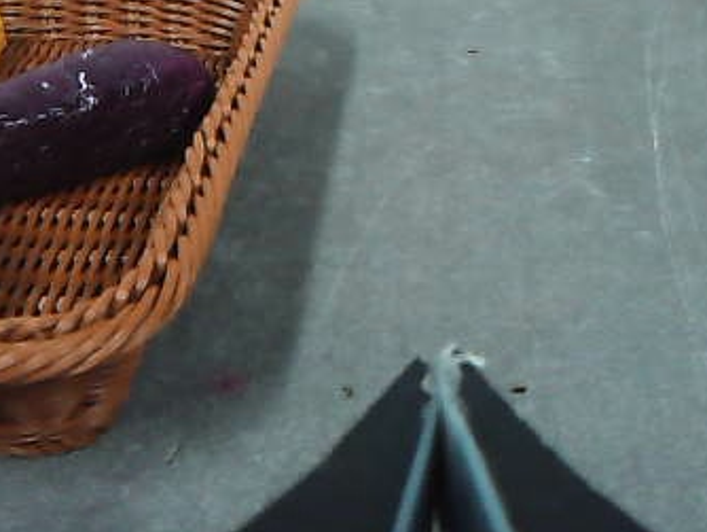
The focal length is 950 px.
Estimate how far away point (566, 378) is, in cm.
30.1
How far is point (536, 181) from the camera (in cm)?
39.4
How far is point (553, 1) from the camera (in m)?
0.556
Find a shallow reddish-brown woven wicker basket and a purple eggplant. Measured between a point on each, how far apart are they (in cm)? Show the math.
Shallow reddish-brown woven wicker basket: at (83, 270), depth ≈ 31.0 cm
Purple eggplant: at (117, 107), depth ≈ 33.1 cm
Offset across the image ≈ 5.5 cm
Depth offset = 33.1 − 31.0 = 2.1 cm
Distance = √(offset across the image² + depth offset²) = √(5.5² + 2.1²) = 5.9 cm
